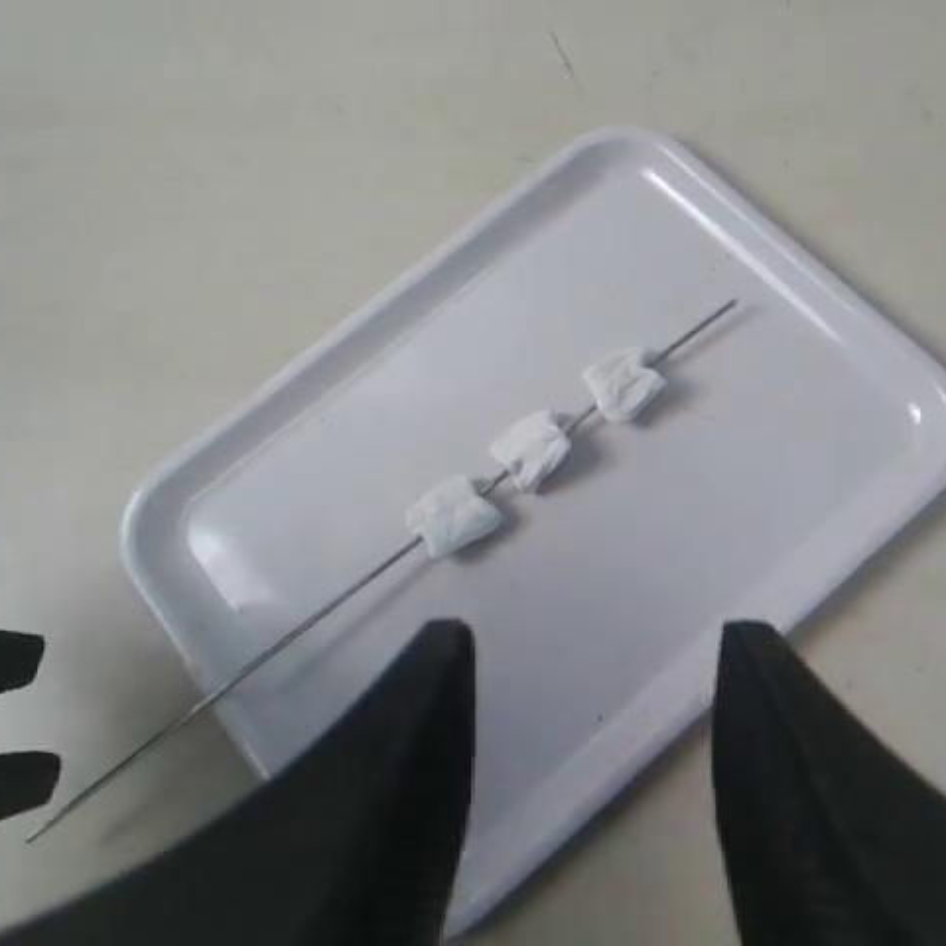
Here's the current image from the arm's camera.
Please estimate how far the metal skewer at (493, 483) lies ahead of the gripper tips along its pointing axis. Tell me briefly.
Looks like 219 mm.
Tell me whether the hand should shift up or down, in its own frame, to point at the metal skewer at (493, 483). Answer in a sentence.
Shift down.
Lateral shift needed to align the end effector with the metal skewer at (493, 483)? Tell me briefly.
36 mm to the left, more or less.
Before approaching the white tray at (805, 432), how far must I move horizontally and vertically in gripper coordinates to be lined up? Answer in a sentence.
Move 74 mm to the right and 47 mm down.
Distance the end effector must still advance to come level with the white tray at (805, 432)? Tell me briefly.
Estimated 216 mm.
